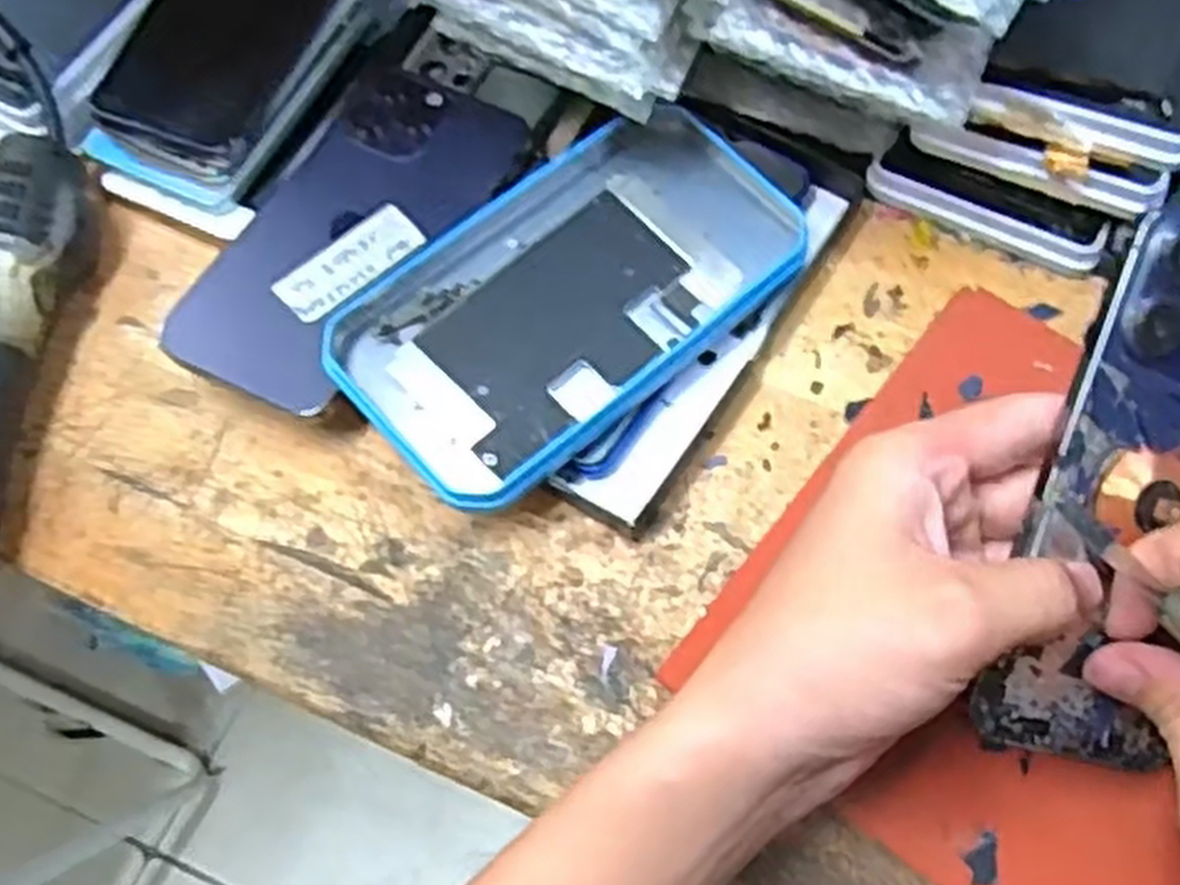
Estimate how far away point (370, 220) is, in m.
0.41
